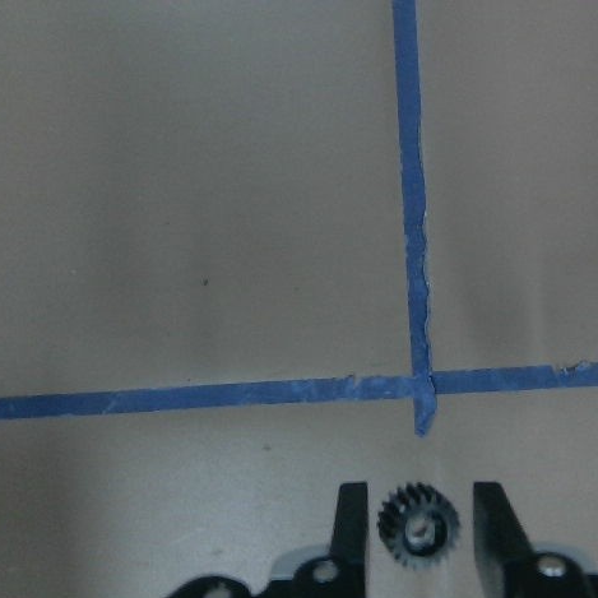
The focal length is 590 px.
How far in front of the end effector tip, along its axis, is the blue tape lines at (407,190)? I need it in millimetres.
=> 106
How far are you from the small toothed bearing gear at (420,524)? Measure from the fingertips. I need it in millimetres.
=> 5
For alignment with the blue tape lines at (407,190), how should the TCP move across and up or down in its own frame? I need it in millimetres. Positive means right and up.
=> [1, 96]
